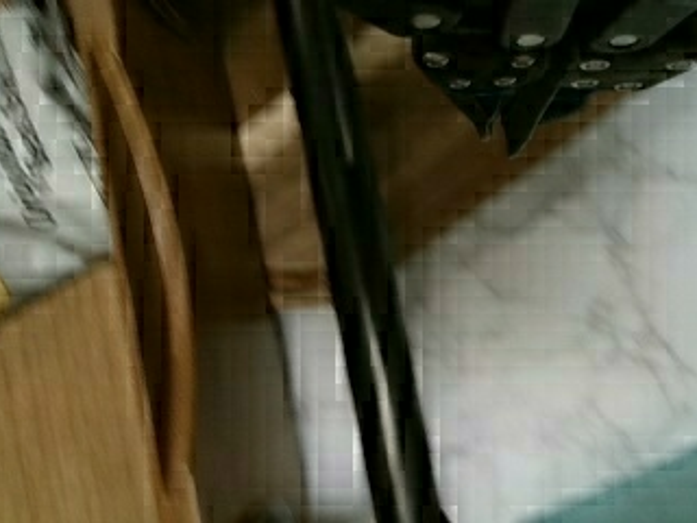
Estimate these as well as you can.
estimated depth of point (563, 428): 0.275 meters
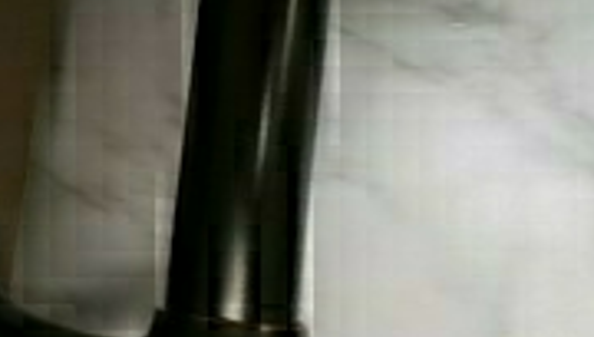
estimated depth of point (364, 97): 0.244 meters
